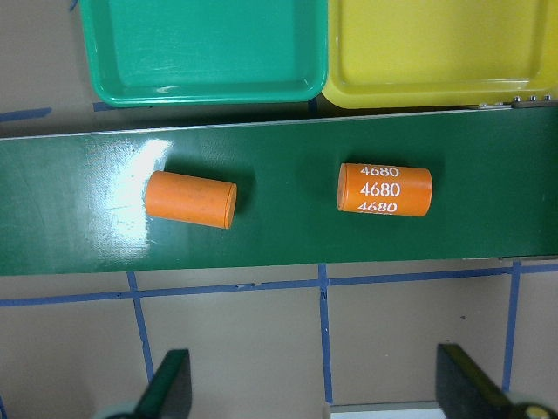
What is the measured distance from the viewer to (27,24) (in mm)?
440

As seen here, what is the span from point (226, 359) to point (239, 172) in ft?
0.919

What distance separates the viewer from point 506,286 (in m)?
0.502

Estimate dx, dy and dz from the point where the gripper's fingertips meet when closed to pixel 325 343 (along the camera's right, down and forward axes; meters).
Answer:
(0.047, 0.119, 0.376)

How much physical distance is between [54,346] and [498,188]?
1.931ft

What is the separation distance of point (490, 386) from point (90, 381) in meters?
0.594

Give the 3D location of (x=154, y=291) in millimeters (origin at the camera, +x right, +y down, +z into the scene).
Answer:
(-163, 105, 525)

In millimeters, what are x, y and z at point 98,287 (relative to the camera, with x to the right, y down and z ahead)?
(-236, 101, 527)

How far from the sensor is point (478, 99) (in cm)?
41.4

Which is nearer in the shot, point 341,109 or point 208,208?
point 208,208

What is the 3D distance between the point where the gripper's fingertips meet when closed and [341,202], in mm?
243

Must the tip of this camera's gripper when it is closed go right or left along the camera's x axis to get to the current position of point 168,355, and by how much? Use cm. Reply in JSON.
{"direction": "left", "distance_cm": 5.0}

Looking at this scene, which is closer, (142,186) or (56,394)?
(142,186)

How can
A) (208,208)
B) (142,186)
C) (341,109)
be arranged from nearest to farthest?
(208,208) < (142,186) < (341,109)

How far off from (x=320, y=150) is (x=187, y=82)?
6.67 inches

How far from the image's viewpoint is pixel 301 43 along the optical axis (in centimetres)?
42.7

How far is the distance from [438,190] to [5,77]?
0.491 metres

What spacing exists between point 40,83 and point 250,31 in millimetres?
246

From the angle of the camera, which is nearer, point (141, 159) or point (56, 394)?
point (141, 159)

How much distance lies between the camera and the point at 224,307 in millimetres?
527

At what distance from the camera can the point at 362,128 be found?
0.392 metres

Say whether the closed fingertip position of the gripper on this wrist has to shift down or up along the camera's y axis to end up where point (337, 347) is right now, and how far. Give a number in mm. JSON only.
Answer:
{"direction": "down", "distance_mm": 125}

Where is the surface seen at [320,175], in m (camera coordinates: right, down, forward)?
(0.040, -0.035, 0.406)

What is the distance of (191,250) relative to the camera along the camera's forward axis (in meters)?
0.434

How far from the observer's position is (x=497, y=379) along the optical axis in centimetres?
54.1

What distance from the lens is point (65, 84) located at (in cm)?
45.7

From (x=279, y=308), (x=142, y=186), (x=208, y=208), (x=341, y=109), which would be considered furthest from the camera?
(x=279, y=308)
